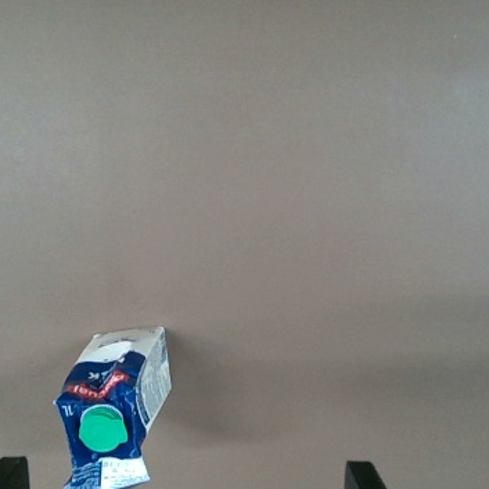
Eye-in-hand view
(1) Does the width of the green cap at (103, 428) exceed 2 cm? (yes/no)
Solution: yes
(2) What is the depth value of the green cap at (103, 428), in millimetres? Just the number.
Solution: 381
